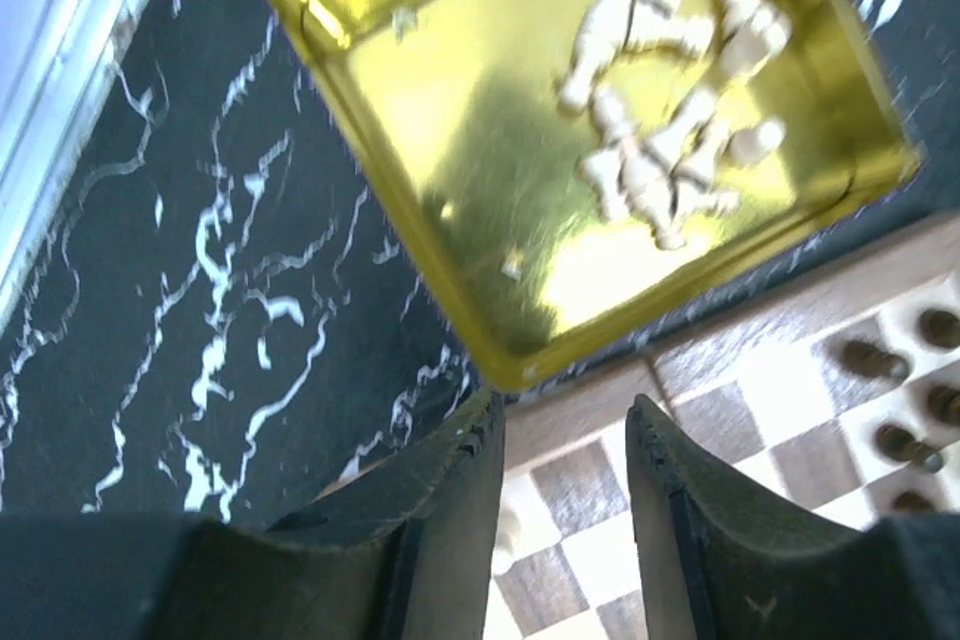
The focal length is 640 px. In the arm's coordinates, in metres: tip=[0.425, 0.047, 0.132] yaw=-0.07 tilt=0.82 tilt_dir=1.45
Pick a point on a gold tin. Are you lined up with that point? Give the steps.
Gold tin: pixel (434, 46)
Where the gripper would land, going straight down: (551, 362)
Offset right in the image ≈ -0.046 m
Offset up in the image ≈ 0.121 m
Image right, in the arm's axes = (cos(yaw), sin(yaw)) = (cos(-0.07), sin(-0.07)) = (0.998, -0.070)
Image up, in the arm's axes = (-sin(yaw), cos(yaw)) = (0.070, 0.998)
Move = offset right · image right + offset up · image up = -0.046 · (0.998, -0.070) + 0.121 · (0.070, 0.998) = (-0.037, 0.124) m
Goal = tip + move = (0.425, 0.047) + (-0.037, 0.124) = (0.388, 0.171) m
Distance to move = √((-0.037)² + 0.124²) = 0.129 m
Lined up (within 0.02 m)? 0.129 ≥ 0.02, so no
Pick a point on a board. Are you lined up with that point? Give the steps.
Board: pixel (746, 378)
Where the gripper would land, going straight down: (551, 362)
Offset right in the image ≈ 0.075 m
Offset up in the image ≈ -0.006 m
Image right, in the arm's axes = (cos(yaw), sin(yaw)) = (cos(-0.07), sin(-0.07)) = (0.998, -0.070)
Image up, in the arm's axes = (-sin(yaw), cos(yaw)) = (0.070, 0.998)
Move = offset right · image right + offset up · image up = 0.075 · (0.998, -0.070) + (-0.006) · (0.070, 0.998) = (0.074, -0.011) m
Goal = tip + move = (0.425, 0.047) + (0.074, -0.011) = (0.499, 0.036) m
Distance to move = √(0.074² + (-0.011)²) = 0.075 m
Lined up (within 0.02 m)? 0.075 ≥ 0.02, so no
